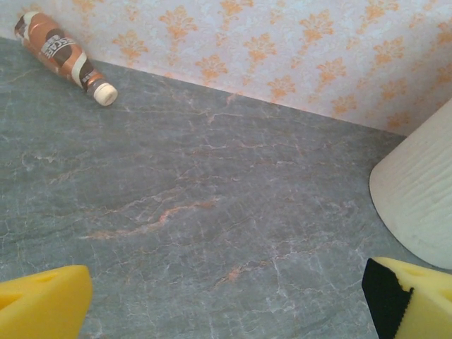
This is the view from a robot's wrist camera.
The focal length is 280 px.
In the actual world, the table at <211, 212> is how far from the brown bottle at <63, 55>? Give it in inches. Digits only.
12.1
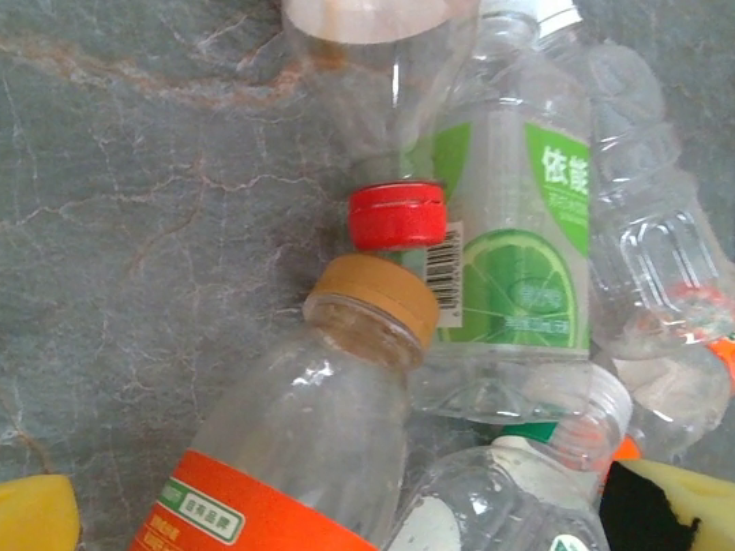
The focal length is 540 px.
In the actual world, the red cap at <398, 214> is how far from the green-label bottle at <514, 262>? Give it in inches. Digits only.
1.6
